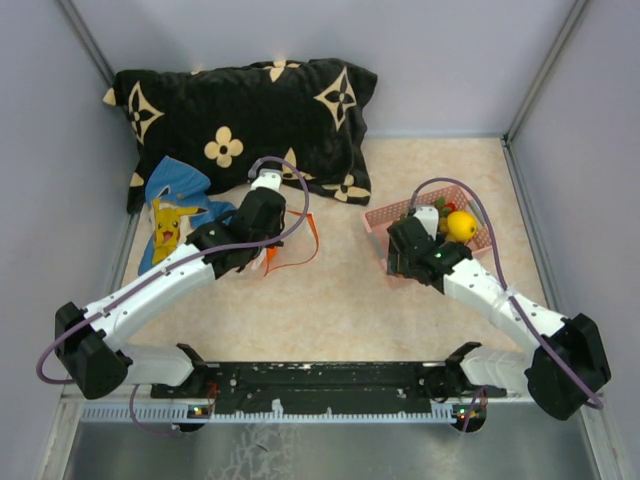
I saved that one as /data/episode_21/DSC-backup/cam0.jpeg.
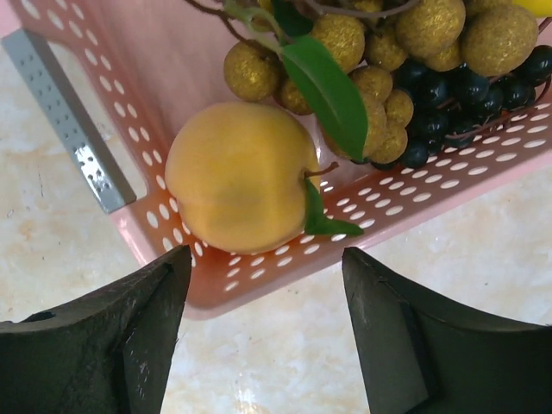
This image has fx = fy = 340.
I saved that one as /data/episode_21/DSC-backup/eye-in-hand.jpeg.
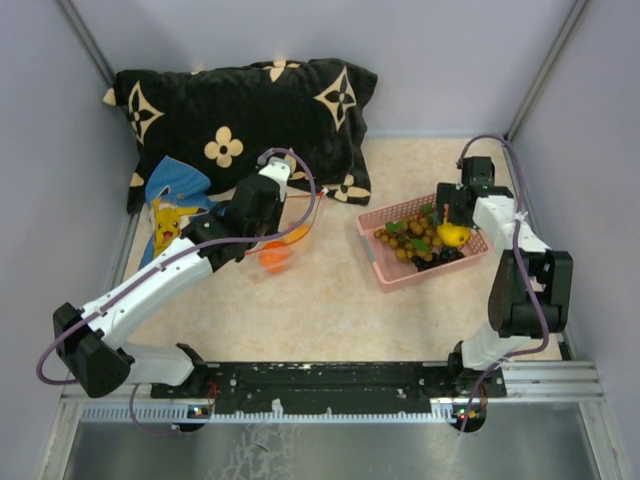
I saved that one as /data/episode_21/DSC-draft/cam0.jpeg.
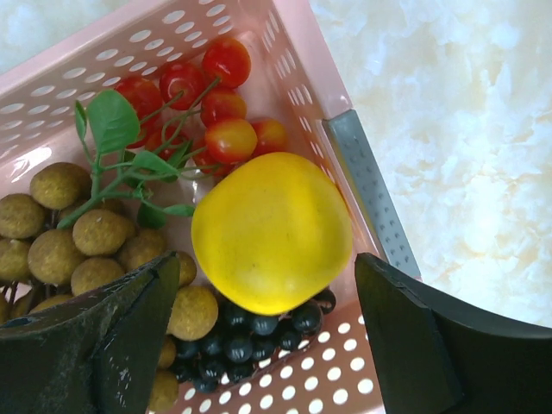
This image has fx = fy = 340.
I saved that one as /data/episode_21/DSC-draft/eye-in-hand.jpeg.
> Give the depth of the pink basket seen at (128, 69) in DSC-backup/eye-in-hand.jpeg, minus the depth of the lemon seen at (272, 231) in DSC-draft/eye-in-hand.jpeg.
6.9 centimetres.
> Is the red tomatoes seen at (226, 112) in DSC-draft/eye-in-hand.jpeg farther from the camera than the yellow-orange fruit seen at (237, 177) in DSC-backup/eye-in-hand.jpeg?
Yes.
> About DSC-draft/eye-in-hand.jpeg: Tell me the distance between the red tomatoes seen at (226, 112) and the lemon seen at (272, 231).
Roughly 7.3 centimetres.
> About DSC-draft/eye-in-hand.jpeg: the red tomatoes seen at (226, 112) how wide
Roughly 1.5 centimetres.
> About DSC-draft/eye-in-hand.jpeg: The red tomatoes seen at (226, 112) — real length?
Roughly 2.3 centimetres.
